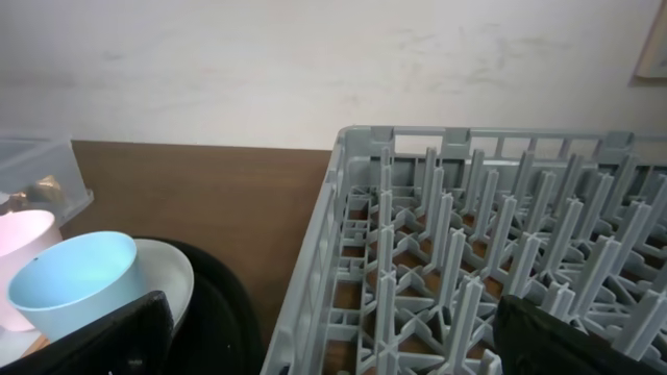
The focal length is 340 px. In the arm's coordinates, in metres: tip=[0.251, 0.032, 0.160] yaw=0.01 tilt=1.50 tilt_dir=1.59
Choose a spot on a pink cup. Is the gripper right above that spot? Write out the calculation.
Pink cup: at (28, 228)
Spot straight below the gripper: below the picture
Offset right in the picture: about -0.265 m
Offset up in the picture: about 0.166 m
Picture right, in the arm's axes = (cos(yaw), sin(yaw)) = (cos(0.01), sin(0.01)) = (1.000, 0.010)
Picture up, in the arm's axes = (-sin(yaw), cos(yaw)) = (-0.010, 1.000)
Move = offset right * picture right + offset up * picture up = -0.265 * (1.000, 0.010) + 0.166 * (-0.010, 1.000) = (-0.267, 0.163) m
Target = tip + move = (0.251, 0.032) + (-0.267, 0.163) = (-0.016, 0.195) m
Length of the move = sqrt((-0.267)^2 + 0.163^2) = 0.313 m
Lined up (within 0.02 m)? 0.313 >= 0.02, so no
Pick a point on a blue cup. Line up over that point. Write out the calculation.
Blue cup: at (79, 281)
Spot straight below the gripper: below the picture
Offset right in the picture: about -0.207 m
Offset up in the picture: about 0.130 m
Picture right, in the arm's axes = (cos(yaw), sin(yaw)) = (cos(0.01), sin(0.01)) = (1.000, 0.010)
Picture up, in the arm's axes = (-sin(yaw), cos(yaw)) = (-0.010, 1.000)
Move = offset right * picture right + offset up * picture up = -0.207 * (1.000, 0.010) + 0.130 * (-0.010, 1.000) = (-0.208, 0.128) m
Target = tip + move = (0.251, 0.032) + (-0.208, 0.128) = (0.043, 0.160) m
Length of the move = sqrt((-0.208)^2 + 0.128^2) = 0.244 m
Lined up already (within 0.02 m)? 0.244 >= 0.02, so no
